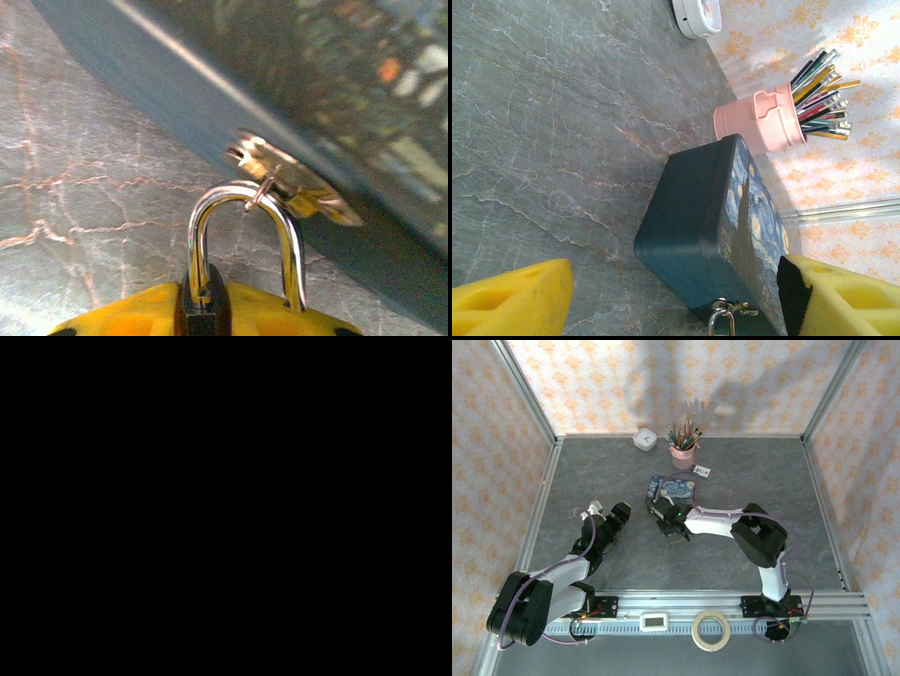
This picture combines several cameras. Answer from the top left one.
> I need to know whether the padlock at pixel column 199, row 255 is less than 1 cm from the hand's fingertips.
no
